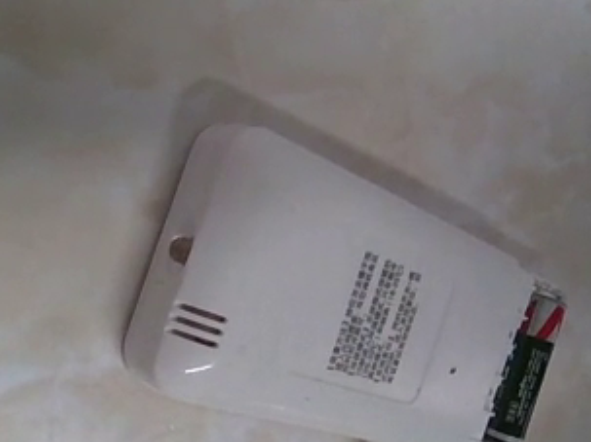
Could you check if point (129, 429) is closer to the camera than 0.082 metres?
a: No
b: Yes
Answer: a
Could you check if point (190, 396) is closer to the camera than 0.07 metres?
a: Yes
b: No
Answer: b
Could you check if point (139, 164) is closer to the camera than 0.07 metres?
a: Yes
b: No
Answer: b
Could you check if point (88, 372) is closer to the camera than 0.064 metres?
a: Yes
b: No
Answer: b
Could you check if point (500, 86) is closer to the camera than 0.5 metres?
a: Yes
b: No
Answer: a
Could you check if point (238, 100) is closer to the camera than 0.12 metres?
a: Yes
b: No
Answer: b
What's the depth of point (424, 45) in this frame?
a: 0.301 metres
b: 0.072 metres
c: 0.117 metres
d: 0.187 metres
Answer: d
